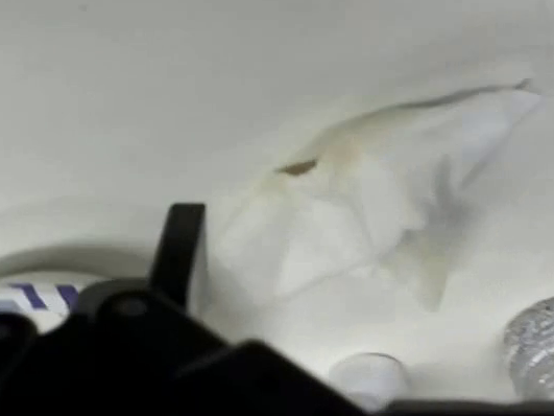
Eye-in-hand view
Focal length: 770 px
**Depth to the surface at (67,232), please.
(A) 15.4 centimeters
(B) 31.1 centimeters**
(B) 31.1 centimeters

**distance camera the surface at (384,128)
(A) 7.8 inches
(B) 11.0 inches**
(B) 11.0 inches

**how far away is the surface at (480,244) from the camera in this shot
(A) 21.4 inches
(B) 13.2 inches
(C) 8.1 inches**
(B) 13.2 inches

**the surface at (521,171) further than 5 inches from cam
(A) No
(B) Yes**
(B) Yes

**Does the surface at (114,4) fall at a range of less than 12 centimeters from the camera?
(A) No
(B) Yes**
(A) No

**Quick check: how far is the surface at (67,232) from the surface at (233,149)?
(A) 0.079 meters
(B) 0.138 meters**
(A) 0.079 meters

